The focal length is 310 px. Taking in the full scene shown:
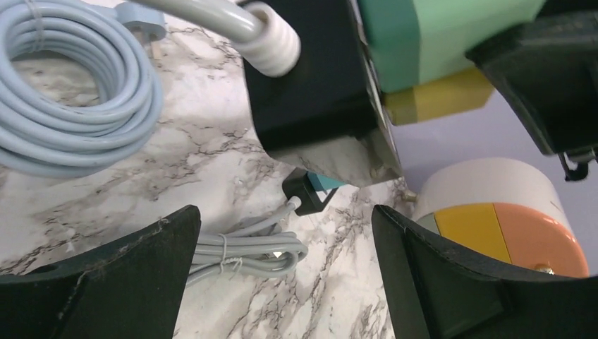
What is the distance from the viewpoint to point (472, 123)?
611mm

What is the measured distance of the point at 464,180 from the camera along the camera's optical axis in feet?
1.657

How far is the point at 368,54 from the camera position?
8.2 cm

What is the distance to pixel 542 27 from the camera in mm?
85

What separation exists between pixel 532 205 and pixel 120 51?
1.620 ft

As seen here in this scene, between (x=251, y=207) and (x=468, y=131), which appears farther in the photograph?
(x=468, y=131)

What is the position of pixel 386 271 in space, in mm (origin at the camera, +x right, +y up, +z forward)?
(35, -41, 127)

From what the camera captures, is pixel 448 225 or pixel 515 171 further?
pixel 515 171

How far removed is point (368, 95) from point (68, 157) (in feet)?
0.568

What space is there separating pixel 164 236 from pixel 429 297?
0.089 metres

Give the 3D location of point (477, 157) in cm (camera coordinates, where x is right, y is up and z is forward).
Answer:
(36.3, 3.2, 62.8)

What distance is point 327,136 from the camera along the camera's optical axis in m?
0.074

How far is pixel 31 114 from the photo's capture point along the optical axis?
152 millimetres

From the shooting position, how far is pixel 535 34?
0.280 ft

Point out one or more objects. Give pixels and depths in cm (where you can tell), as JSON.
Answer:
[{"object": "green plug", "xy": [451, 28], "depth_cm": 7.8}, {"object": "strip", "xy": [310, 78], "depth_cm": 7.2}, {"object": "coiled blue cable", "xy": [70, 92]}]

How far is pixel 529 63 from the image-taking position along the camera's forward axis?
0.093 meters

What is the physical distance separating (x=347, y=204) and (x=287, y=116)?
1.306 ft

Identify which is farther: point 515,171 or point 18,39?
point 515,171
